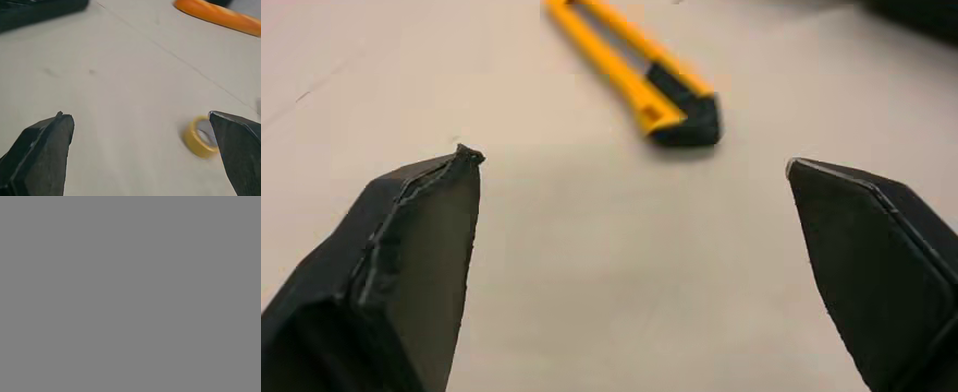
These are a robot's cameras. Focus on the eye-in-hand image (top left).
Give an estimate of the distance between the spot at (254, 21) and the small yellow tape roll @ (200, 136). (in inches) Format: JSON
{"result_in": 17.7}
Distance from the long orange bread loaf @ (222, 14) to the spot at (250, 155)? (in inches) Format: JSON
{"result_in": 20.0}
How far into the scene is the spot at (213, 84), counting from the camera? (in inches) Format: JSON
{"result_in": 12.8}
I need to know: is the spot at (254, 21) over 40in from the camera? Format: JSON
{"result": false}
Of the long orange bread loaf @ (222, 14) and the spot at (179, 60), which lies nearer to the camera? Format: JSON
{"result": "spot at (179, 60)"}
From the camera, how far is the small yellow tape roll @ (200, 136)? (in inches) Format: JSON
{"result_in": 8.7}
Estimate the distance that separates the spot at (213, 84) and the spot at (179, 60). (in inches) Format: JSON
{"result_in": 2.7}
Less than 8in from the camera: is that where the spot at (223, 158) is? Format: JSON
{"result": true}
